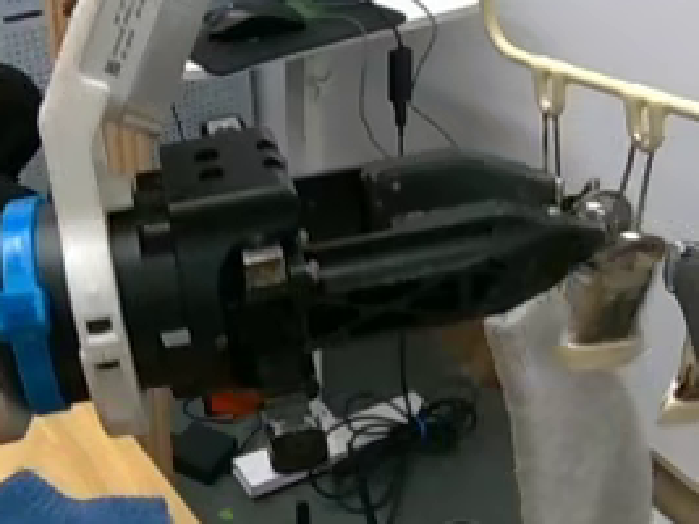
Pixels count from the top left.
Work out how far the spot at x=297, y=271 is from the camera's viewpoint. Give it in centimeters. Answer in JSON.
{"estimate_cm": 22.8}

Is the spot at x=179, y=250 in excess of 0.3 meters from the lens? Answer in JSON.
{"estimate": false}

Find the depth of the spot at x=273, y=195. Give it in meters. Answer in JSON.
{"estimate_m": 0.225}

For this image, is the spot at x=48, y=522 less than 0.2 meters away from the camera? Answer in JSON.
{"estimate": false}

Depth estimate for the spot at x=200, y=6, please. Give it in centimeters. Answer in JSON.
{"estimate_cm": 21.6}

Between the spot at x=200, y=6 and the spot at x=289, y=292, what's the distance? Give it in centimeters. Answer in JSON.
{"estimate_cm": 6.5}

